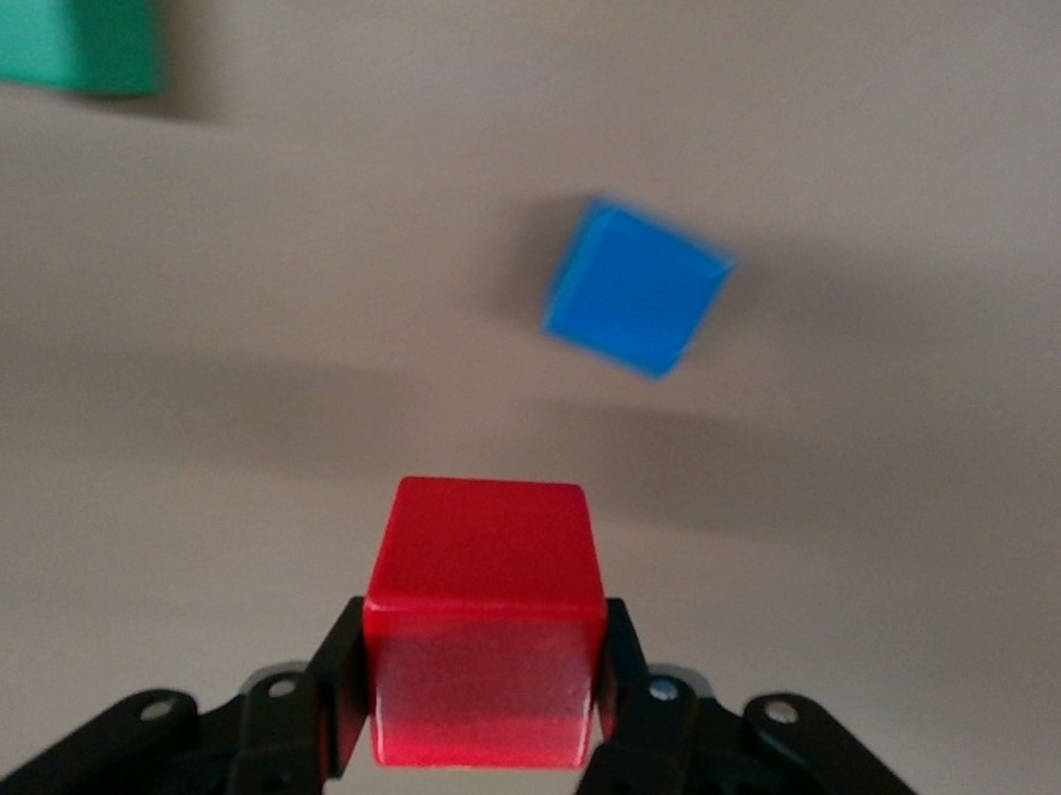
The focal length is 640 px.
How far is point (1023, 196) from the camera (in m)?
0.255
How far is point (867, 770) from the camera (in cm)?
9.3
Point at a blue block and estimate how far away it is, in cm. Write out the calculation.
Position in the image: (635, 289)
Opposite edges: (607, 357), (666, 225)
Size in pixels = √((666 - 607)² + (357 - 225)²) = 145 px
Actual size ≈ 5.1 cm
Distance = focal length × actual size / size in pixels = 640 × 5.1 / 145 = 22.5 cm
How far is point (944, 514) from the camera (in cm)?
31.4
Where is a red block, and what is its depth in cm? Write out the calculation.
Position in the image: (484, 600)
Opposite edges: (365, 619), (603, 630)
Size in pixels = √((603 - 365)² + (630 - 619)²) = 238 px
Actual size ≈ 4.9 cm
Distance = focal length × actual size / size in pixels = 640 × 4.9 / 238 = 13.2 cm
